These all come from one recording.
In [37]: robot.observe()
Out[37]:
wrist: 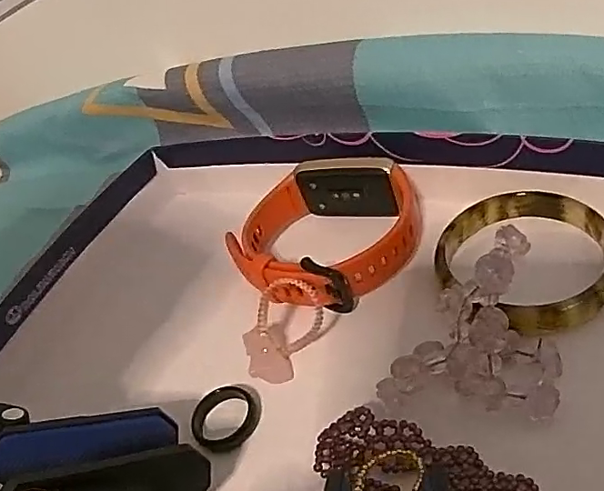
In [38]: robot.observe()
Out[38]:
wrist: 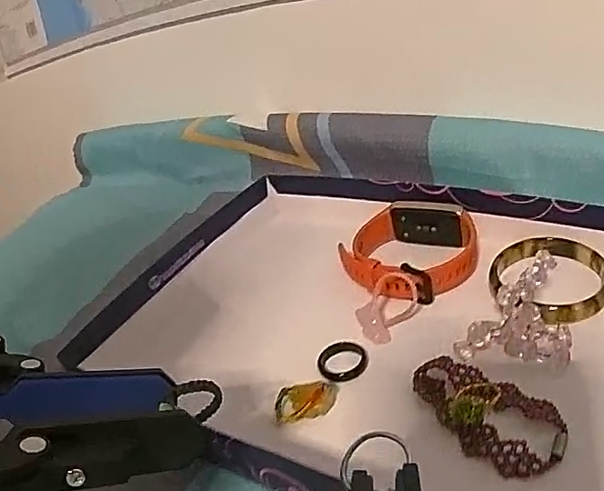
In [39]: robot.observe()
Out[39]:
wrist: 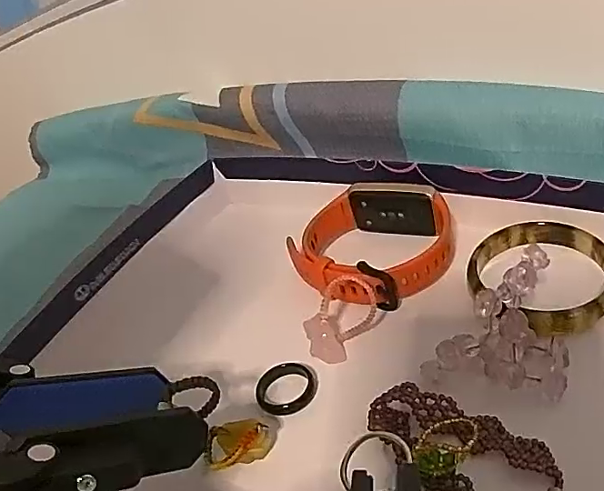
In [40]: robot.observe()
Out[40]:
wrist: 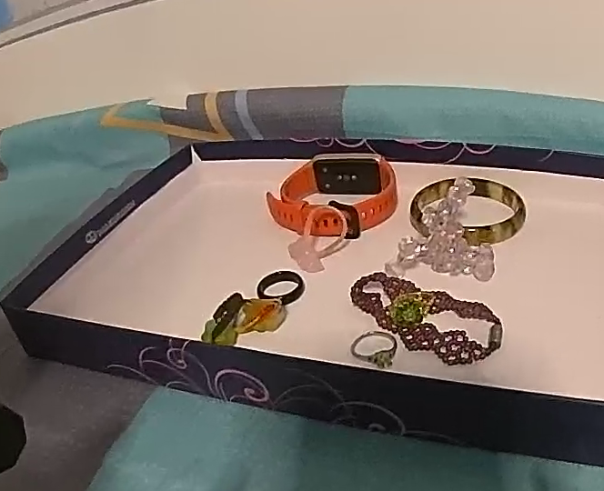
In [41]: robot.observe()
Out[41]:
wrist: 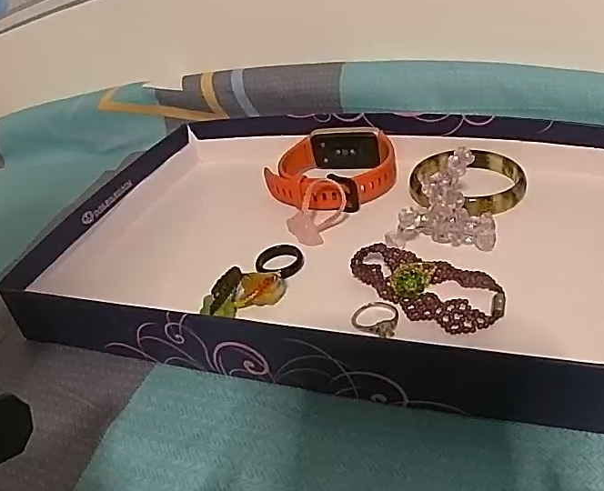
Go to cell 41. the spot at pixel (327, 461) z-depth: 0.167 meters
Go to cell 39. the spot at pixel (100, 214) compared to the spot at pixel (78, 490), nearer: The spot at pixel (78, 490)
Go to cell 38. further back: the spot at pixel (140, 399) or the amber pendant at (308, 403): The amber pendant at (308, 403)
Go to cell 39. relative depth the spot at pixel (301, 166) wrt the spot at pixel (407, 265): 0.080 meters
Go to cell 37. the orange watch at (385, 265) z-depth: 0.184 meters
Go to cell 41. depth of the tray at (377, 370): 0.172 meters
